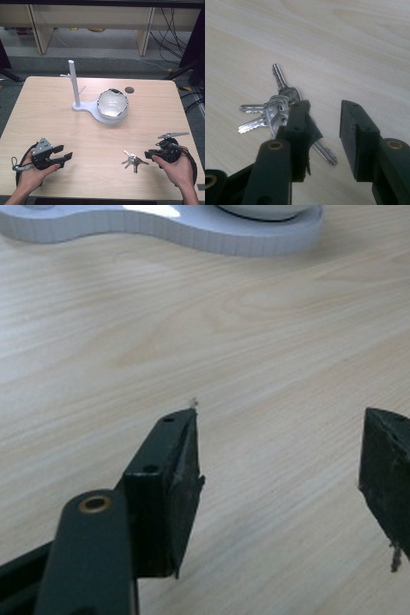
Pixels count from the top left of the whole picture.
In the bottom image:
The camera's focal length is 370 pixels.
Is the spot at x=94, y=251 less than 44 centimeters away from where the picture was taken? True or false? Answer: true
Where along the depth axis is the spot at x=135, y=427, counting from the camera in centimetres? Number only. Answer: 15.9
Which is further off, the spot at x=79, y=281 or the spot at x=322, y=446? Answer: spot at x=79, y=281
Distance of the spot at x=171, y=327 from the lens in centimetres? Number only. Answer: 20.7
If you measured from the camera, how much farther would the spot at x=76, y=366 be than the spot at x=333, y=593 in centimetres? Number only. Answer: 6.2
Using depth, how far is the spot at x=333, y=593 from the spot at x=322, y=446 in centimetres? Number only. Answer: 6.1
